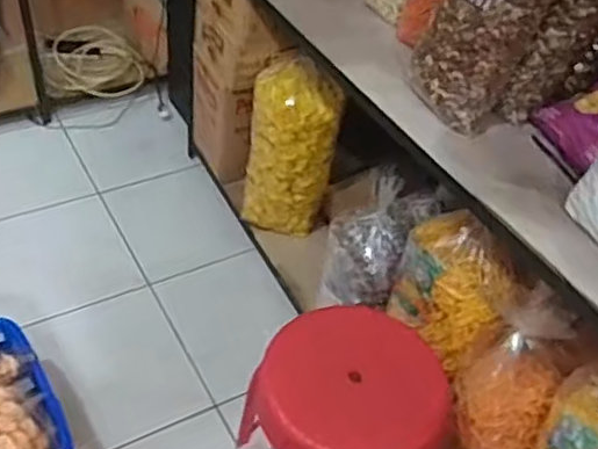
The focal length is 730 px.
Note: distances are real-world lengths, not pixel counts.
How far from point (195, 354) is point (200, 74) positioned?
2.657 ft

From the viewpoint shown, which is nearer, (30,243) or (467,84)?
(467,84)

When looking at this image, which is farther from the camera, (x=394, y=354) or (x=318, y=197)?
(x=318, y=197)

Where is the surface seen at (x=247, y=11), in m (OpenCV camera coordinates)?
(-0.128, -0.534, 1.788)

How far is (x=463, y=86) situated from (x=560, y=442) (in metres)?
0.585

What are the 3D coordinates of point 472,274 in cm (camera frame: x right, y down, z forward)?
(30.1, 8.6, 128.8)

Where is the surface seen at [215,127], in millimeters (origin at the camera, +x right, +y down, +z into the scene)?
(-245, -285, 2098)

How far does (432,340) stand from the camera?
138.5 cm

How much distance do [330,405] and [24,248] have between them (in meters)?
1.364

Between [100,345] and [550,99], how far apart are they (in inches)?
48.86

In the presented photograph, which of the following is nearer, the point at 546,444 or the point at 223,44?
the point at 546,444

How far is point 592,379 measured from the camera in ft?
3.706

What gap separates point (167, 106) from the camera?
8.404 feet

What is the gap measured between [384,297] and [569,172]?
454 mm

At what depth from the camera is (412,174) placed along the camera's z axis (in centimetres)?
164.9

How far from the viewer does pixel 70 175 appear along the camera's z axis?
2300mm

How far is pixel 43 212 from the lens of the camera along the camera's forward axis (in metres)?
2.220

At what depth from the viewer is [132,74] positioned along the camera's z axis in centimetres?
259.6

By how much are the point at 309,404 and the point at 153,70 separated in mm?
1766

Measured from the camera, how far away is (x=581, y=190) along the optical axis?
109.0cm

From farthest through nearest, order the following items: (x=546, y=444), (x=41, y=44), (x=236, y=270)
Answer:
(x=41, y=44), (x=236, y=270), (x=546, y=444)

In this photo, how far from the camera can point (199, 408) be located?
1.751m

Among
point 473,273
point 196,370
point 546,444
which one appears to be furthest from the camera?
point 196,370
